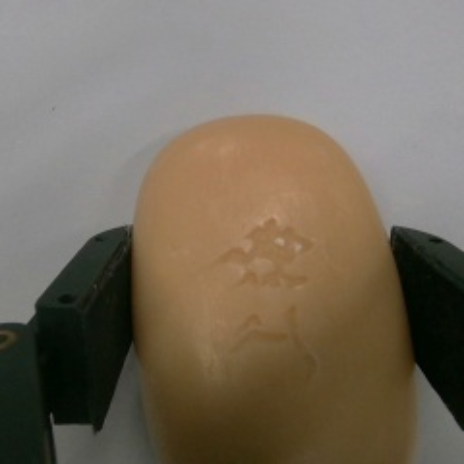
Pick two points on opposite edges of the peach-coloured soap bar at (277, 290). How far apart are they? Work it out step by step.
Actual size ≈ 5.2 cm
Endpoints: (134, 290), (399, 290)
Size in the image = 399 − 134 = 265 px
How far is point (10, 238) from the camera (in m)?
0.11
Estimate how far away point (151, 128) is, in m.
0.12
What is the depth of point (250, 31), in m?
0.13
